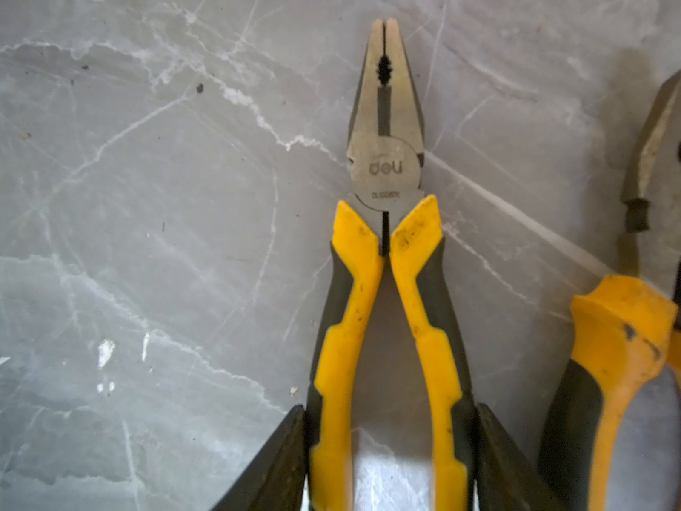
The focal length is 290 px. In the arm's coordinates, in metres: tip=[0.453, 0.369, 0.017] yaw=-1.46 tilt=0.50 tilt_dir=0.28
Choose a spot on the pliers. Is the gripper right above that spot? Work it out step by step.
Pliers: at (661, 313)
Spot straight below the gripper: (387, 412)
Error right in the picture ≈ 0.076 m
Error up in the picture ≈ 0.037 m
Picture right, in the arm's axes = (cos(yaw), sin(yaw)) = (cos(-1.46), sin(-1.46)) = (0.111, -0.994)
Picture up, in the arm's axes = (-sin(yaw), cos(yaw)) = (0.994, 0.111)
Move = error right × picture right + error up × picture up = 0.076 × (0.111, -0.994) + 0.037 × (0.994, 0.111) = (0.045, -0.071) m
New position = tip + move = (0.453, 0.369) + (0.045, -0.071) = (0.498, 0.298) m
Distance to move = √(0.045² + (-0.071)²) = 0.084 m
Lined up (within 0.02 m)? 0.084 ≥ 0.02, so no
